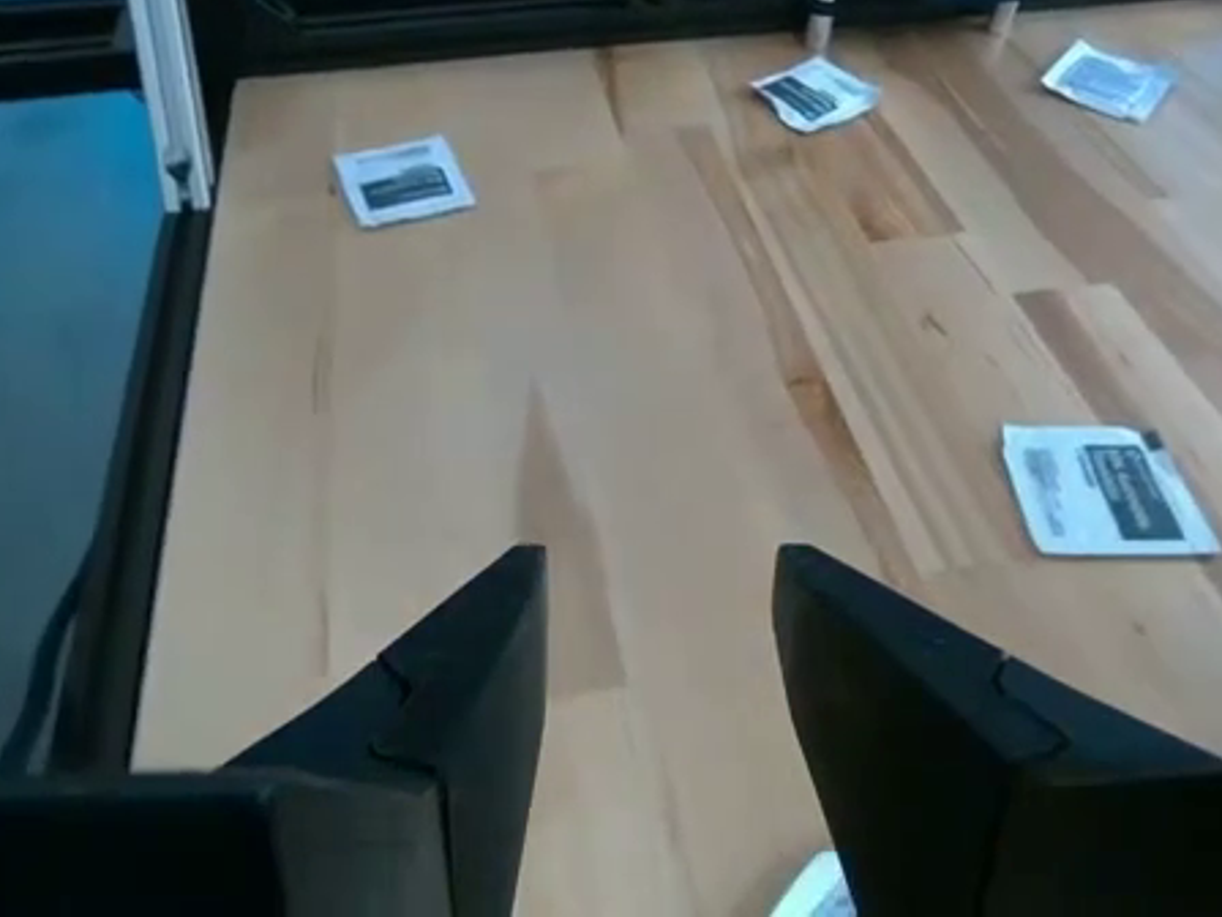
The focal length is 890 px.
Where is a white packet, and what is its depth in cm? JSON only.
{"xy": [1114, 85], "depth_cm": 44.2}
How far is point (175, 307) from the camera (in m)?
0.338
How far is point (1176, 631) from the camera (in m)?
0.253
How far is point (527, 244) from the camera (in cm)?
36.2
